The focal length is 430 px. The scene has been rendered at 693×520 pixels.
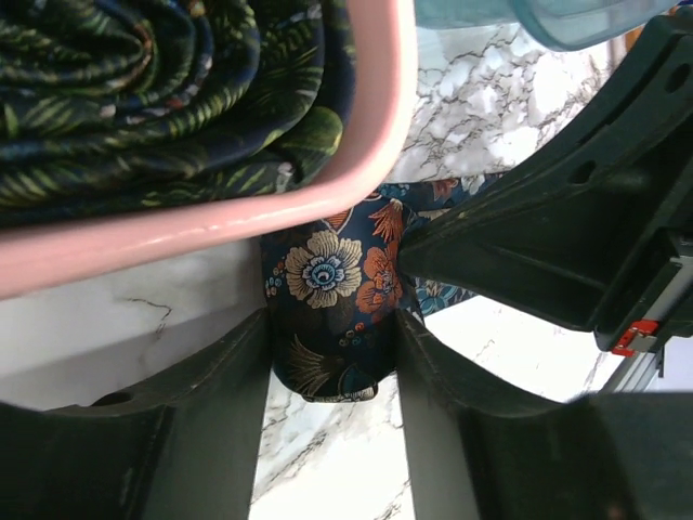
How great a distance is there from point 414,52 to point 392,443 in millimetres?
203

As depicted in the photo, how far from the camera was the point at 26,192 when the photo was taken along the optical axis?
0.047m

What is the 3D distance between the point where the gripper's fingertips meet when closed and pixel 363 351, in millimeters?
22

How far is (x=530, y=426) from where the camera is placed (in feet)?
0.131

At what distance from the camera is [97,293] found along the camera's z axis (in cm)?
12.4

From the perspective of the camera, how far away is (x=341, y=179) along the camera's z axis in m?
0.074

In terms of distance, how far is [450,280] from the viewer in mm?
178

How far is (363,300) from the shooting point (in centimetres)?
13.1

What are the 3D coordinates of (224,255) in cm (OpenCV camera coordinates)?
(-4.4, -0.4, 15.1)

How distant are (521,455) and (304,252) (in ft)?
0.306

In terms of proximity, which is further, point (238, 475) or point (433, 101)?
point (433, 101)

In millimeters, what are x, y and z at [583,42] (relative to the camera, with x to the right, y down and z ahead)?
(88, -83, 157)

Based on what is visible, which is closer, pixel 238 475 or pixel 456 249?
pixel 238 475

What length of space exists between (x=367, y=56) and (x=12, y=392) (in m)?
0.123

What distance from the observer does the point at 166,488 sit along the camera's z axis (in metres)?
0.063

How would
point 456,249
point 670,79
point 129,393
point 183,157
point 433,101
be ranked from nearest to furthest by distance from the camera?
point 183,157, point 129,393, point 670,79, point 456,249, point 433,101

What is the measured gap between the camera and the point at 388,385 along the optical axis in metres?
0.222

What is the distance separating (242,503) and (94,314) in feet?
0.227

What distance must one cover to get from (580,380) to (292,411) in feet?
1.261

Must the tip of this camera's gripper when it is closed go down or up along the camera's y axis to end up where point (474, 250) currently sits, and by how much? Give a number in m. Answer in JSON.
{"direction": "up", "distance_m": 0.024}

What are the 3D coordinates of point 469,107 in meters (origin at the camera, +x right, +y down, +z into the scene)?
(0.071, -0.093, 0.250)

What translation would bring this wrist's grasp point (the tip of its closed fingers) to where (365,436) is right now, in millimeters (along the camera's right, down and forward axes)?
(14, 67, 64)

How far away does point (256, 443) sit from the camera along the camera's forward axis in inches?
4.48

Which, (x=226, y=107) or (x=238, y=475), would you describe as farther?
(x=238, y=475)

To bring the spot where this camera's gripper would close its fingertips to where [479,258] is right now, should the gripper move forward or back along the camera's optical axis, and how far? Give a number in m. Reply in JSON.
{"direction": "forward", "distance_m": 0.019}

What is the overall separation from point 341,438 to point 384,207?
0.398 feet

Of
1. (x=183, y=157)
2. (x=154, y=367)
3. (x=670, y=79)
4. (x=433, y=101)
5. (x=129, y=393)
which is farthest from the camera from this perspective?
(x=433, y=101)
